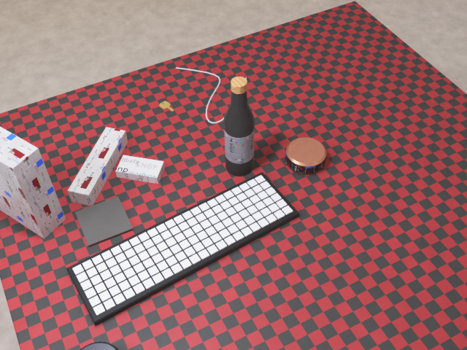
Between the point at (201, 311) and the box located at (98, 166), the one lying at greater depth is the box located at (98, 166).
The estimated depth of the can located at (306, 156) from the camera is 119.2 cm.
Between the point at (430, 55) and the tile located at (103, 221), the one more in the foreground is the tile located at (103, 221).
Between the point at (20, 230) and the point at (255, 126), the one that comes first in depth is the point at (20, 230).
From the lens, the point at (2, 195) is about 108.0 cm away.
